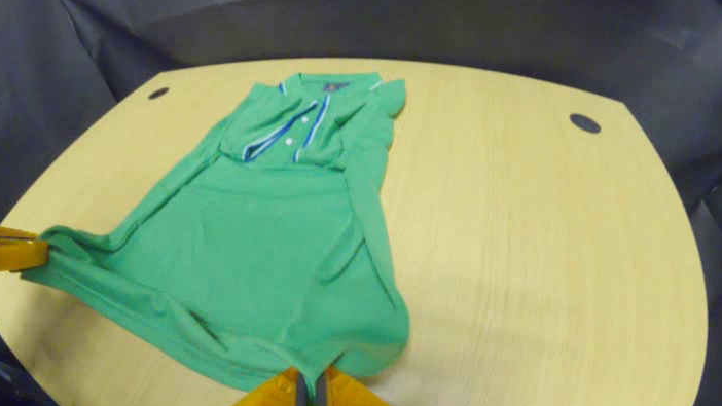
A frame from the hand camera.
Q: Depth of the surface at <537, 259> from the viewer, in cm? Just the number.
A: 26.6
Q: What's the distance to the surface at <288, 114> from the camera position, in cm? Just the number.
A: 44.4
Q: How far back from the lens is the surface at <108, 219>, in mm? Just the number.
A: 335
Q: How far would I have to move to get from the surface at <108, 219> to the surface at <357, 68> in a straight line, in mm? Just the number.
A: 510
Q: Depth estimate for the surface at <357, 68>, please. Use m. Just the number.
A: 0.581
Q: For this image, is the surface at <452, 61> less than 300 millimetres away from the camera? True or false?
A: False
